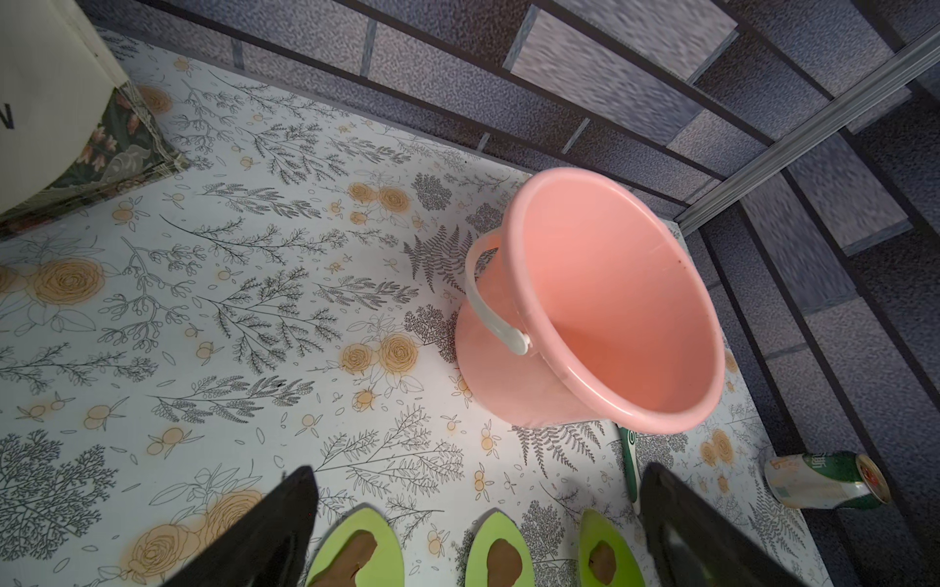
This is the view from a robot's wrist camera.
Question: Given the gripper's current pointing direction, how far ahead of the fingertips is the floral cloth at pixel (230, 319)? Tell me briefly.
Answer: Estimated 188 millimeters.

Question: lateral delta fingertips to the floral cloth at pixel (230, 319)
Tell me briefly.
Answer: 217 millimeters to the left or so.

